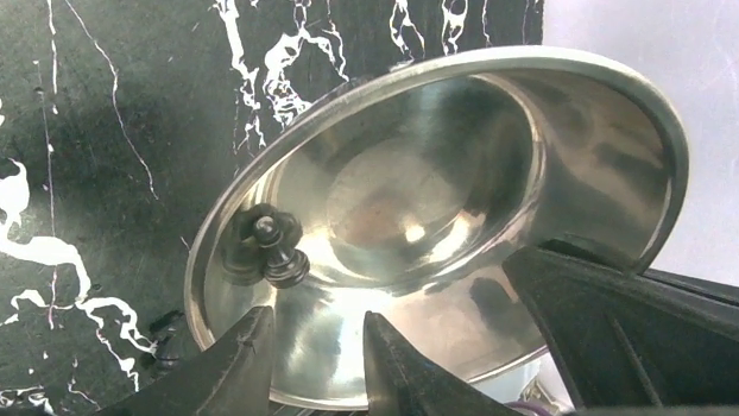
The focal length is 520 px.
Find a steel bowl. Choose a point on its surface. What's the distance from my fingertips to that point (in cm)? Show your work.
Where the fingertips would meet: pixel (315, 320), depth ≈ 14.9 cm
Steel bowl: pixel (498, 150), depth ≈ 15.9 cm
Forward = object depth - fingertip depth = 15.9 - 14.9 = 1.0 cm
Right of the fingertips ≈ 5.6 cm
Down from the fingertips ≈ -5.1 cm
Total distance = √(forward² + right² + down²) = √(1.0² + 5.6² + (-5.1)²) = 7.6 cm
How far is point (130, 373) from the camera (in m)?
0.253
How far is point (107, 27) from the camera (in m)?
0.195
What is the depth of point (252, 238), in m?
0.153
